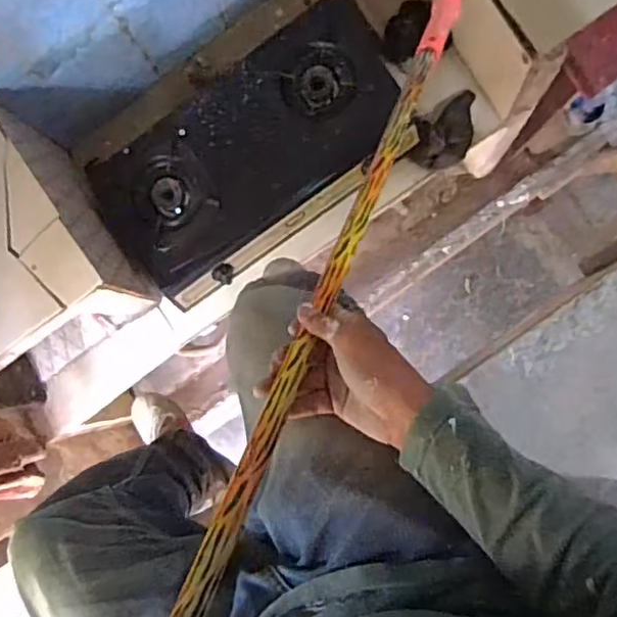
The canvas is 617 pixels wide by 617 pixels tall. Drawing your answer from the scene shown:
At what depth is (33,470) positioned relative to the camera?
119.3 cm

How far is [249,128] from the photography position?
1.403m

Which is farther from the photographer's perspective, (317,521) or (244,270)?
(244,270)

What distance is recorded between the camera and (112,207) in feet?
4.660

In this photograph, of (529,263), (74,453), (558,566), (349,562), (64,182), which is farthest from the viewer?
(529,263)

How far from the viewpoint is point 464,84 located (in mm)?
1517

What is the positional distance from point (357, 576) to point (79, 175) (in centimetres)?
133.3

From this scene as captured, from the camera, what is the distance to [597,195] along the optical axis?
181.3 cm

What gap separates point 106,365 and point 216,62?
0.803m

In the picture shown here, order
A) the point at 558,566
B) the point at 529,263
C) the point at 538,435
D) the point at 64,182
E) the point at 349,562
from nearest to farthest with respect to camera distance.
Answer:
the point at 558,566
the point at 349,562
the point at 538,435
the point at 64,182
the point at 529,263

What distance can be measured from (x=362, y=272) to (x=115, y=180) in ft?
2.743

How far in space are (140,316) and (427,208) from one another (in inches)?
38.85

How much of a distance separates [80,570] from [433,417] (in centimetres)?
36.8

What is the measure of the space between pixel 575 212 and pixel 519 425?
151.8 centimetres

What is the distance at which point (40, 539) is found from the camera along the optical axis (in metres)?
0.586

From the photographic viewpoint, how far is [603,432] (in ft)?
1.942

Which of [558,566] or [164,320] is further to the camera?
[164,320]

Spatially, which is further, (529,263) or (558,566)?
(529,263)

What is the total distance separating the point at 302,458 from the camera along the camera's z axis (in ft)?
1.707

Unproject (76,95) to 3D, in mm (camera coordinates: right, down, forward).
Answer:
(-527, -476, 1423)

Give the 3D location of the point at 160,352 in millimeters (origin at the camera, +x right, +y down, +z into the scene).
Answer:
(-389, 120, 1592)

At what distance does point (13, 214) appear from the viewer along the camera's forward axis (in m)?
1.168

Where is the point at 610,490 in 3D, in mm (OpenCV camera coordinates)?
(291, 177, 583)
